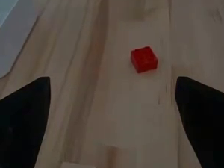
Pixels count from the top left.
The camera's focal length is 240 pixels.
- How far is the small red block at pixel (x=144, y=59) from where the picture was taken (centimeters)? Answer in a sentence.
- The small red block at pixel (x=144, y=59) lies at roughly 36.6 cm from the camera.
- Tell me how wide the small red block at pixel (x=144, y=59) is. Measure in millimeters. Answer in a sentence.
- Width-wise, the small red block at pixel (x=144, y=59) comes in at 38 mm.
